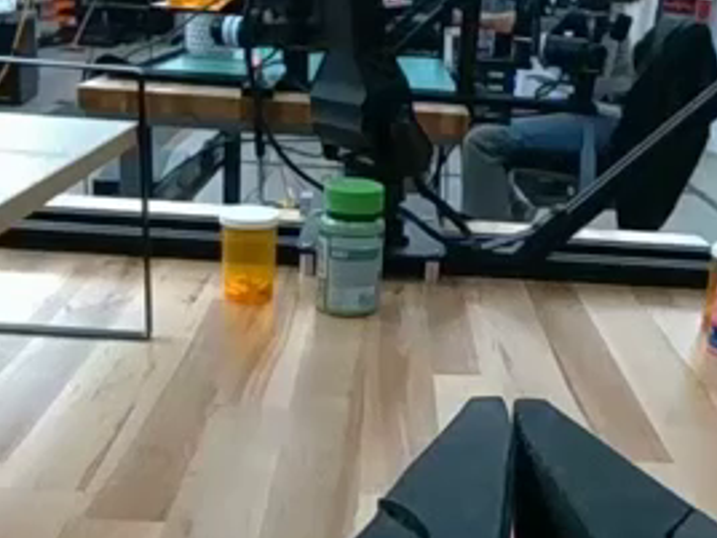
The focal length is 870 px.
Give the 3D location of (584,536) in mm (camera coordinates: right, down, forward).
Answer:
(19, 22, 69)

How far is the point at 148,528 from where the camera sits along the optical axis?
0.418 m

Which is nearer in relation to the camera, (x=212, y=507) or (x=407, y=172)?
(x=212, y=507)

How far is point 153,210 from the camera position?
0.842 m

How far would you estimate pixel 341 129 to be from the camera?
74.3 cm

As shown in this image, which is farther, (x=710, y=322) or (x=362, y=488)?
(x=710, y=322)

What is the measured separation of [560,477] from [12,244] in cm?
79.2

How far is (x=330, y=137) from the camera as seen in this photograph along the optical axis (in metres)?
0.754

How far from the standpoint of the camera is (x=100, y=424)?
512mm

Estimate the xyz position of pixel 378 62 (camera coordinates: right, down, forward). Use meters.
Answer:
(0.018, -0.166, 0.706)

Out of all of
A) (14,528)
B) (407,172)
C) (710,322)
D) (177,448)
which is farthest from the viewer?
(407,172)

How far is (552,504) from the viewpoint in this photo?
0.258 ft

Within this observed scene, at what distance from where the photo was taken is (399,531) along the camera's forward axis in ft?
0.226

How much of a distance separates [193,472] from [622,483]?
1.356 feet

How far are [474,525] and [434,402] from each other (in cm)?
48.9

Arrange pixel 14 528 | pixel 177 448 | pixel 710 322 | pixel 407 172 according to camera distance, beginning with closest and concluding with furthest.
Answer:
pixel 14 528 < pixel 177 448 < pixel 710 322 < pixel 407 172

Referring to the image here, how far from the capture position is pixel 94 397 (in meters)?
0.540

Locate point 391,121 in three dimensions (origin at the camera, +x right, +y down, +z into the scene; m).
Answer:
(0.030, -0.124, 0.740)

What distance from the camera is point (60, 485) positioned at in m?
0.451

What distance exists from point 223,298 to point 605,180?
1.147ft

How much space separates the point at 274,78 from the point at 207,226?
1033mm

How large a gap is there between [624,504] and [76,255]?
76.2cm

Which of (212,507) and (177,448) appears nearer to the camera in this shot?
(212,507)
